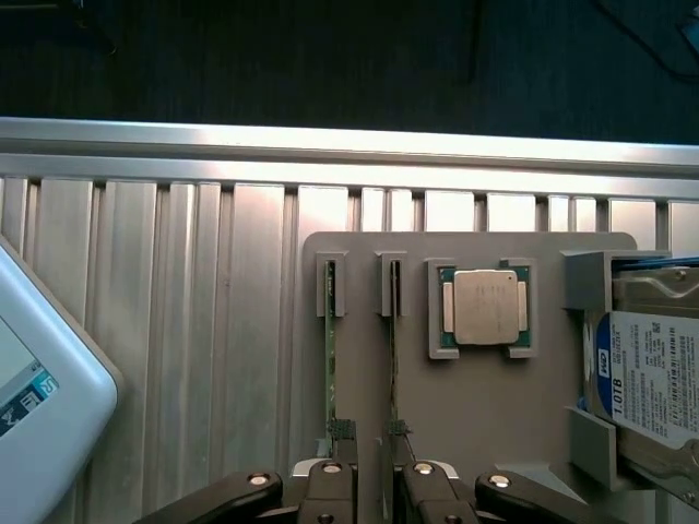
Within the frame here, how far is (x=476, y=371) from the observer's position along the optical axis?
259mm

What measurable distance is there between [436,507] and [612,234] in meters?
0.24

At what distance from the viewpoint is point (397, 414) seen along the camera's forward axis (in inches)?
9.64

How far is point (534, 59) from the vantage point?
45.68 inches

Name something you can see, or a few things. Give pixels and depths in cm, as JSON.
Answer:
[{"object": "ram", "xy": [395, 370], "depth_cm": 24.1}, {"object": "CPU", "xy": [487, 305], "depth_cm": 24.7}]

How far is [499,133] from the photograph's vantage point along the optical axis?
1.14 m

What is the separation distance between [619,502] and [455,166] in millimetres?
231

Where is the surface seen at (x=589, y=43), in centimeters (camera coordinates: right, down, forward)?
(66.5, -62.0, 117.6)

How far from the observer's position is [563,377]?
262mm

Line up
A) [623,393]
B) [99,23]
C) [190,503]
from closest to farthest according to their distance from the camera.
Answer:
[190,503] < [623,393] < [99,23]

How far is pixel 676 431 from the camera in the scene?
187mm

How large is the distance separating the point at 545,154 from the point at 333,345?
0.18 metres

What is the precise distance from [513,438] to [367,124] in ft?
3.23

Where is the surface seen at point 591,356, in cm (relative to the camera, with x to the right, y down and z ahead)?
(14.1, 5.2, 24.7)

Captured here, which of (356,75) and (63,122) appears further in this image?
(356,75)

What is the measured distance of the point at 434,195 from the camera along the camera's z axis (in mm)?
273

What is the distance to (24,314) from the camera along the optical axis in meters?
0.22
